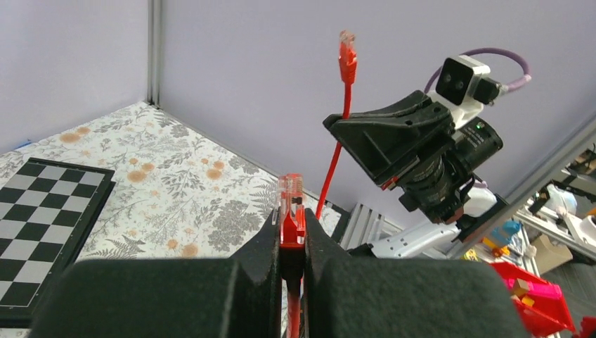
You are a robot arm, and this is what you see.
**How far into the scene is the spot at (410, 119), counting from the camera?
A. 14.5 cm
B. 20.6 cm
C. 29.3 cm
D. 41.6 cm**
C

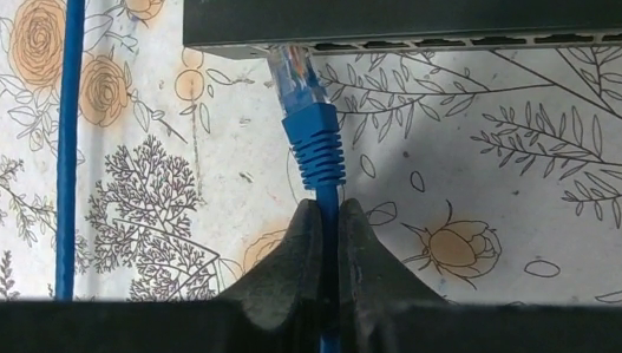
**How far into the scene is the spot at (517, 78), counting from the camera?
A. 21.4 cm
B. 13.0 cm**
B

